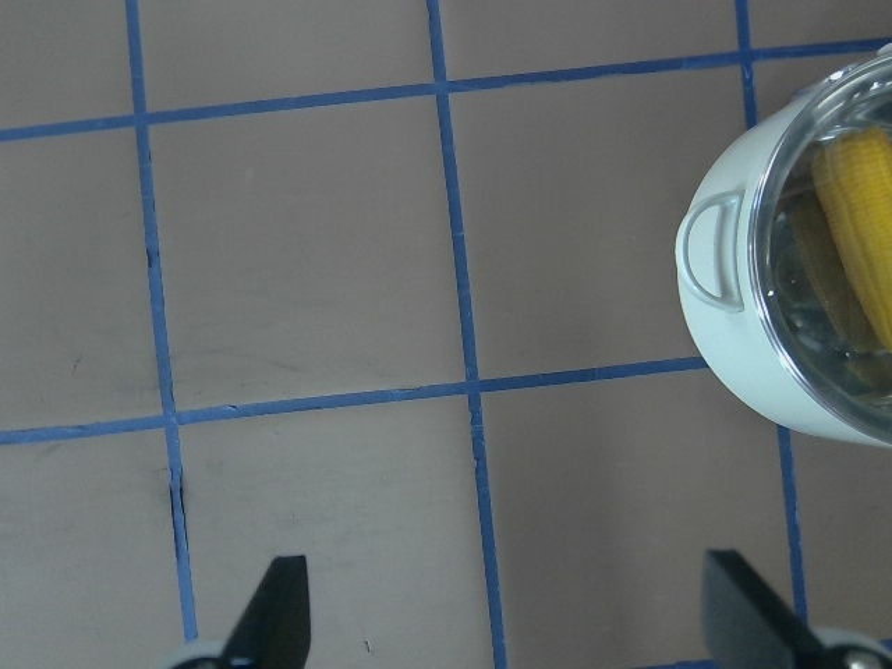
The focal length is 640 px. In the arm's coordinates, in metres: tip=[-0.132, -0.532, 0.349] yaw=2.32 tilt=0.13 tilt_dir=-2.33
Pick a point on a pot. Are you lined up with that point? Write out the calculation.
Pot: at (753, 350)
Going straight down, the gripper lands at: (469, 420)
Offset right in the picture ≈ 0.171 m
Offset up in the picture ≈ 0.053 m
Picture right, in the arm's axes = (cos(yaw), sin(yaw)) = (cos(2.32), sin(2.32)) = (-0.681, 0.732)
Picture up, in the arm's axes = (-sin(yaw), cos(yaw)) = (-0.732, -0.681)
Move = offset right · picture right + offset up · picture up = 0.171 · (-0.681, 0.732) + 0.053 · (-0.732, -0.681) = (-0.155, 0.089) m
New position = tip + move = (-0.132, -0.532) + (-0.155, 0.089) = (-0.287, -0.443) m
Length of the move = √((-0.155)² + 0.089²) = 0.179 m
Lined up (within 0.02 m)? 0.179 ≥ 0.02, so no
